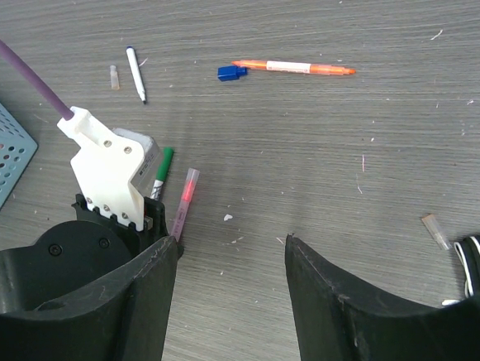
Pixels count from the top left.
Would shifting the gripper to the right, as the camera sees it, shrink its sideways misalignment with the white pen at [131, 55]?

No

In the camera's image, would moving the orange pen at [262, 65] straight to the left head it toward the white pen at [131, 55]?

Yes

